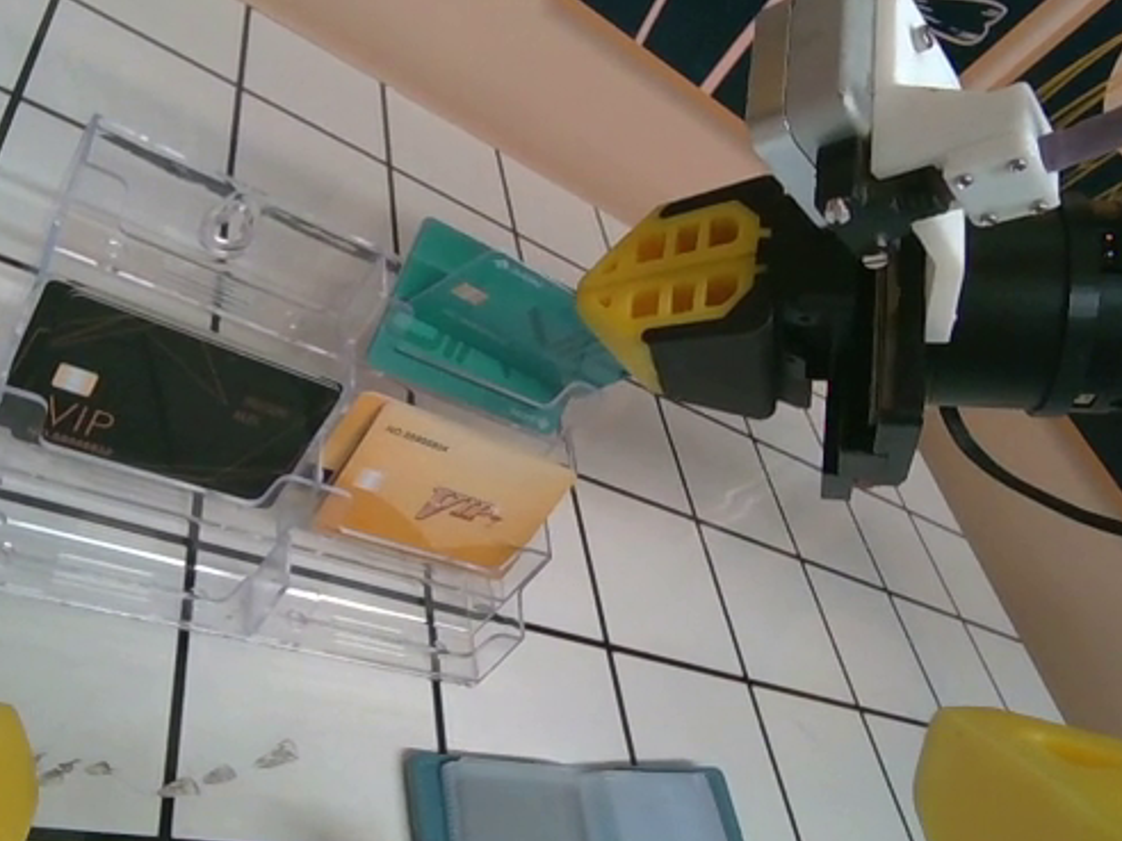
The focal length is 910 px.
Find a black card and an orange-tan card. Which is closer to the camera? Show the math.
Black card: at (140, 393), depth ~ 26.8 cm
Orange-tan card: at (429, 484), depth ~ 31.9 cm
Compare the depths: 26.8 < 31.9
Closer to the camera: black card
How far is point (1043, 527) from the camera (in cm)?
80.5
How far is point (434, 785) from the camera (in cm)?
30.7
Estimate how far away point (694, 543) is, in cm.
51.1
